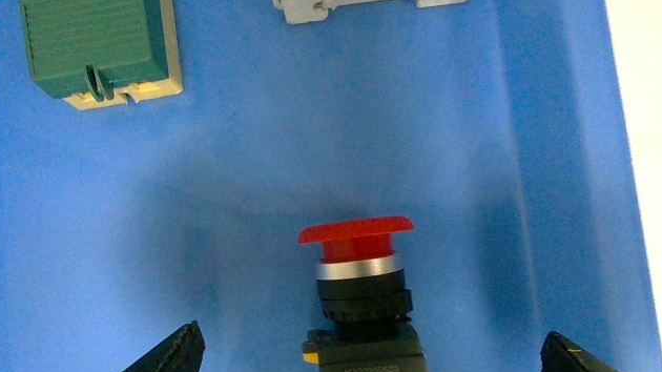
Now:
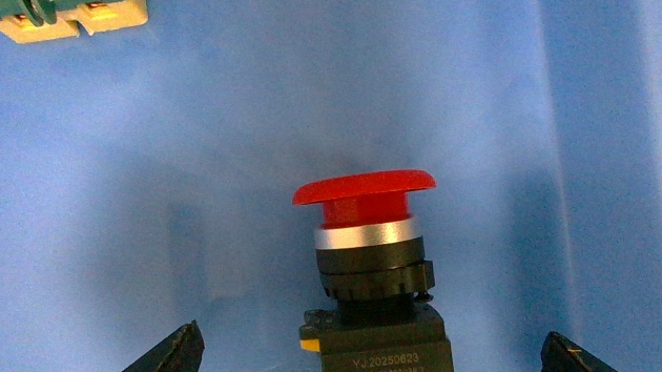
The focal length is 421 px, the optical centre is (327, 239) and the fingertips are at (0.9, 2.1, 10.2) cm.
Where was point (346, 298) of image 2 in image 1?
[340, 319]
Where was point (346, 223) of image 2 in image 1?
[340, 259]
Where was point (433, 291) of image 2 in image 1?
[411, 314]
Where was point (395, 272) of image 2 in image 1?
[380, 299]
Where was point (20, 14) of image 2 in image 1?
[85, 91]
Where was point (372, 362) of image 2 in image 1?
[360, 371]
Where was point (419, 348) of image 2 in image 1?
[399, 361]
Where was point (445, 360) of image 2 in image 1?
[419, 371]
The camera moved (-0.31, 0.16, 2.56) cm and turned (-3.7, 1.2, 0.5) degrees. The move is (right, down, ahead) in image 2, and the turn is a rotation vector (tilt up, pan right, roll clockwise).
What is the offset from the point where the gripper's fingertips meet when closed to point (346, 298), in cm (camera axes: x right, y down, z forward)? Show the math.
Match in image 1: (340, 319)
Lens distortion: small
Without the rotation = (340, 319) rotated by (3.7, -1.2, -0.5) degrees = (332, 291)
Parallax in x = 332 - 346 = -14 px
Pixels from centre = 332 - 327 = 5 px
Depth = (focal length × move right - pixels from centre × move ahead) / parallax = (421 × (-0.31) - 5 × 2.56) / (-14) = (-130.51 - 12.8) / (-14) = -143.31 / (-14) = 10.2 cm
Right of the camera = (x - centre x) × depth / focal length = (346 - 327) × 10.2 / 421 = 0.5 cm
Down from the camera = (y - centre y) × depth / focal length = (298 - 239) × 10.2 / 421 = 1.4 cm
Offset = (right, down, depth) - fingertips = (0.5, 1.4, 10.2) - (0.9, 2.1, 10.2) = (-0.4, -0.7, 0.0) cm
Between the fingers? yes
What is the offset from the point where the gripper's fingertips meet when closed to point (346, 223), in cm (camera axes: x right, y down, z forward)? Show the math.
Match in image 1: (340, 259)
Lens distortion: small
Without the rotation = (340, 259) rotated by (3.7, -1.2, -0.5) degrees = (331, 232)
Parallax in x = 331 - 346 = -15 px
Pixels from centre = 331 - 327 = 4 px
Depth = (focal length × move right - pixels from centre × move ahead) / parallax = (421 × (-0.31) - 4 × 2.56) / (-15) = (-130.51 - 10.24) / (-15) = -140.75 / (-15) = 9.4 cm
Right of the camera = (x - centre x) × depth / focal length = (346 - 327) × 9.4 / 421 = 0.4 cm
Down from the camera = (y - centre y) × depth / focal length = (223 - 239) × 9.4 / 421 = -0.4 cm
Offset = (right, down, depth) - fingertips = (0.4, -0.4, 9.4) - (0.9, 2.1, 10.2) = (-0.5, -2.5, -0.8) cm
Between the fingers? no
